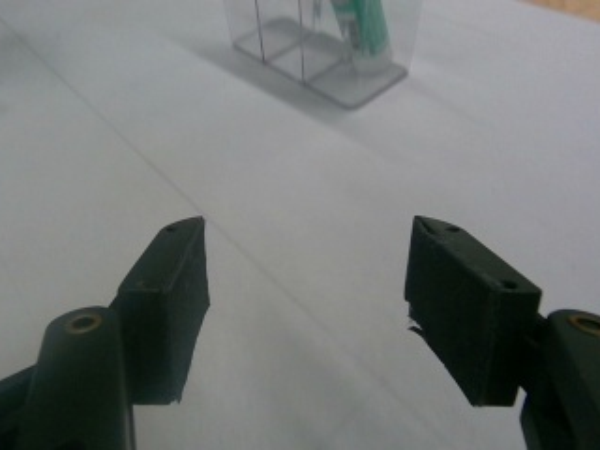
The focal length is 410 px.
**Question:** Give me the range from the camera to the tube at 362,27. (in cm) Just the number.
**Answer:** 21.5

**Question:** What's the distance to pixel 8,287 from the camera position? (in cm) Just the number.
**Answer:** 18.8

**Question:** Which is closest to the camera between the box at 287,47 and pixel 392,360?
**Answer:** pixel 392,360

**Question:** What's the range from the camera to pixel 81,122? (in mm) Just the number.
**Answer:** 264

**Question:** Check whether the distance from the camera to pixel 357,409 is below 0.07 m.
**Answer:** no

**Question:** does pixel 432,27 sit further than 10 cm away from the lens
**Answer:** yes

